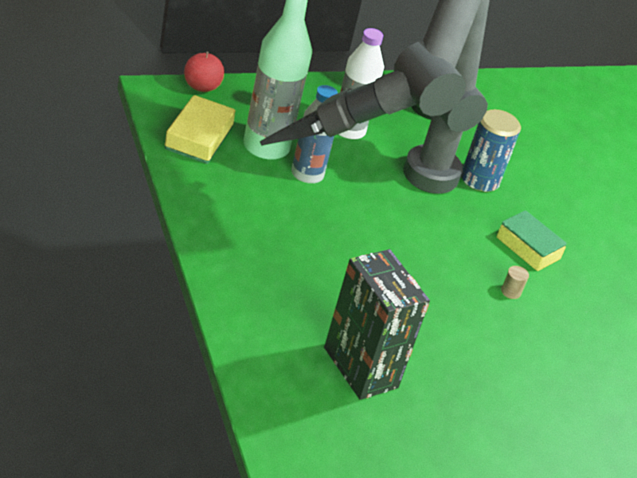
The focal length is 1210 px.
- camera range to the sponge at (x=200, y=129): 6.1 ft
- camera-to-cylinder at (x=514, y=282) distance: 5.8 ft
- Euclidean distance the can at (x=490, y=150) to the cylinder at (x=514, y=282): 0.8 ft
- the can at (x=490, y=150) depth value: 6.2 ft
- depth reading for the spot at (x=227, y=333): 5.3 ft
- camera depth of the spot at (x=566, y=397): 5.4 ft
- depth at the spot at (x=127, y=58): 11.5 ft
